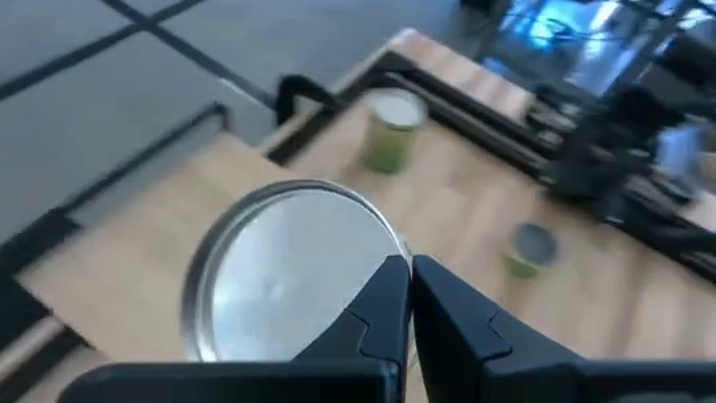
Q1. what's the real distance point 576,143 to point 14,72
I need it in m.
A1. Roughly 2.120 metres

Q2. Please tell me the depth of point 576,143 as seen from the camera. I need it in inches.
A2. Roughly 16.8 inches

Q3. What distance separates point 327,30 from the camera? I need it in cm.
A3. Roughly 225.4 centimetres

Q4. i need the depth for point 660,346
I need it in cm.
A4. Roughly 52.4 centimetres

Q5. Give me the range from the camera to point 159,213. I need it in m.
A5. Roughly 0.361 metres

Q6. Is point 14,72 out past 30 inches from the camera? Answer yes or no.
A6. Yes

